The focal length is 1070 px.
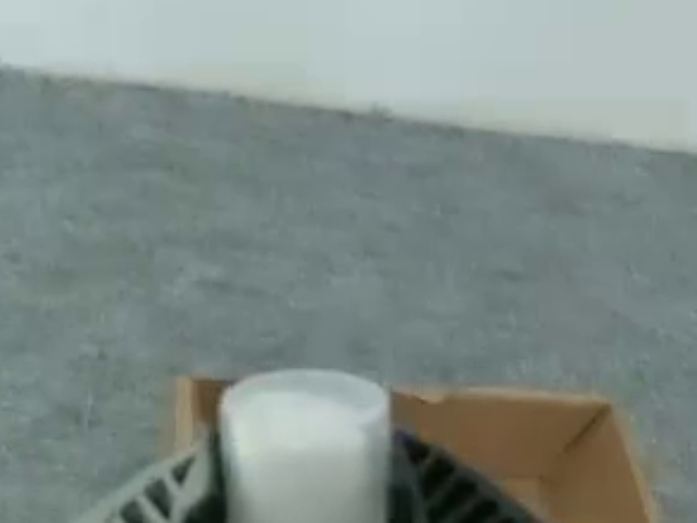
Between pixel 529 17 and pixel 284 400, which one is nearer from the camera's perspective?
pixel 284 400

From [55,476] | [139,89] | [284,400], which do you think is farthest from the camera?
[139,89]

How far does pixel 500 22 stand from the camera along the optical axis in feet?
1.890

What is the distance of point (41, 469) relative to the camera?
1.299 ft

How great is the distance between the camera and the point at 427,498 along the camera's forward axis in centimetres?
11.6

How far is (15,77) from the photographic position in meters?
0.533

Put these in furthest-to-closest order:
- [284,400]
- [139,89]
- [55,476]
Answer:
[139,89] > [55,476] > [284,400]

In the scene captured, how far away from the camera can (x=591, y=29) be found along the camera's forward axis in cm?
58.5

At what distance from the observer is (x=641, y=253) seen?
0.558 metres

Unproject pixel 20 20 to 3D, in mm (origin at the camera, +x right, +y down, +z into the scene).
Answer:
(-163, -120, 551)

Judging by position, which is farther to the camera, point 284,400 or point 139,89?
point 139,89

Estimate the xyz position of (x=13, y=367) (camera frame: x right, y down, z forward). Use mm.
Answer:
(-131, 42, 423)

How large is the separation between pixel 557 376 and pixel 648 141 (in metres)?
0.213

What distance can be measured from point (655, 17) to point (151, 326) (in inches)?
12.64

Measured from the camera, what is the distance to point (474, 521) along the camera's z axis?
0.111 m

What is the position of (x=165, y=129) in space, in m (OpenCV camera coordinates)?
(-0.090, -0.064, 0.535)

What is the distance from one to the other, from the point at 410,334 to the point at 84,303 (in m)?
0.145

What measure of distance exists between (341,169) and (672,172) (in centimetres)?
19.5

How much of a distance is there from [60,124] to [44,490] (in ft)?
0.650

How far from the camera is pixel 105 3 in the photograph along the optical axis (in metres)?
0.549

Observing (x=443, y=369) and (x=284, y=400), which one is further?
(x=443, y=369)

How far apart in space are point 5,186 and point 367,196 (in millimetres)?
171

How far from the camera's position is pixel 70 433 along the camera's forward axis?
41.0 centimetres
